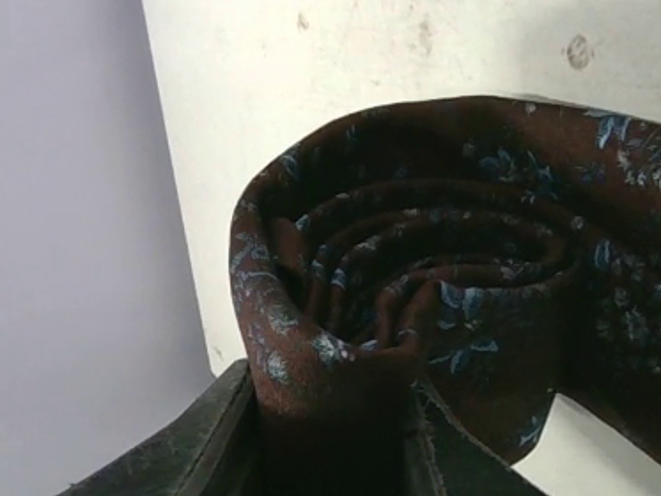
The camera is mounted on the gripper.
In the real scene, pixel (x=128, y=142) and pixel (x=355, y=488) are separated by 452 millimeters, point to point.
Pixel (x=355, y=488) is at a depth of 117 millimeters.
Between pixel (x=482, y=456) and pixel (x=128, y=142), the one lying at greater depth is pixel (x=128, y=142).
